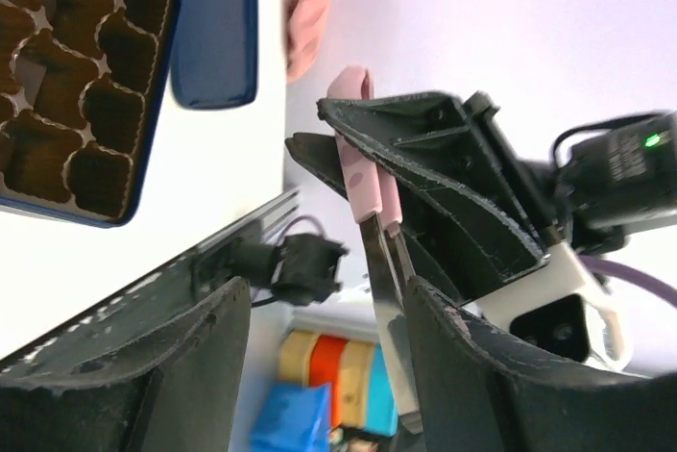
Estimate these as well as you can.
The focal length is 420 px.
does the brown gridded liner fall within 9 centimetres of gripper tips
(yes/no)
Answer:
no
